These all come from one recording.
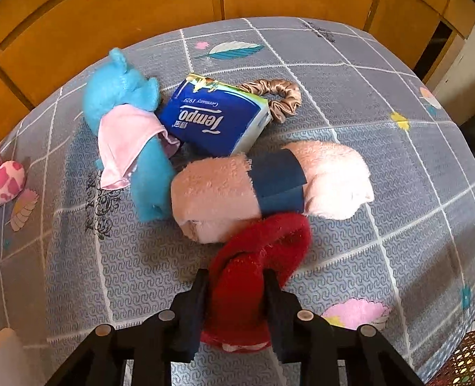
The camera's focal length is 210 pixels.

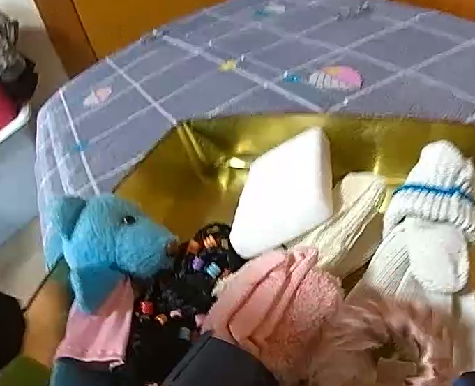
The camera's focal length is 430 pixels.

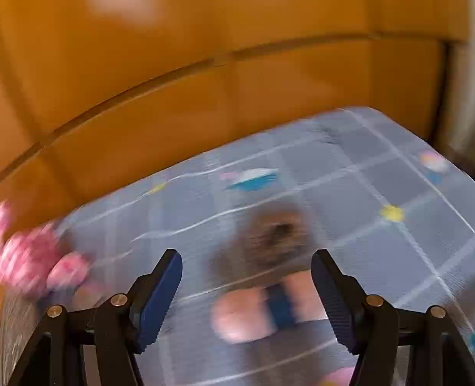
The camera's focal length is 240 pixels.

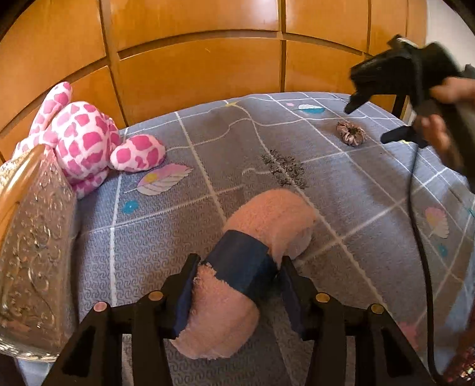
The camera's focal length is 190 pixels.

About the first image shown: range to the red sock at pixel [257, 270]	94mm
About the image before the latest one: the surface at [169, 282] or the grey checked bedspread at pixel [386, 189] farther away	the grey checked bedspread at pixel [386, 189]
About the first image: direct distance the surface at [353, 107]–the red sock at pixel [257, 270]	193mm
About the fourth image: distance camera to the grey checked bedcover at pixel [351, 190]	185mm
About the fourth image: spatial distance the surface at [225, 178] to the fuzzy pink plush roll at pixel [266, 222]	100mm
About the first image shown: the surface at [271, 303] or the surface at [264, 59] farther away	the surface at [264, 59]
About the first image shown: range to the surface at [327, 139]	169mm
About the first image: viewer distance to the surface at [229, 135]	134mm
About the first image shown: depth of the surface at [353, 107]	186mm
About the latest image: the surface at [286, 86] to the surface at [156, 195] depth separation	271mm
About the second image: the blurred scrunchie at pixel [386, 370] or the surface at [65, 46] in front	the blurred scrunchie at pixel [386, 370]
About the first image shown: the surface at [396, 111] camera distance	189mm
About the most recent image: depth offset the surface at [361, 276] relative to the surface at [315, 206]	-54mm
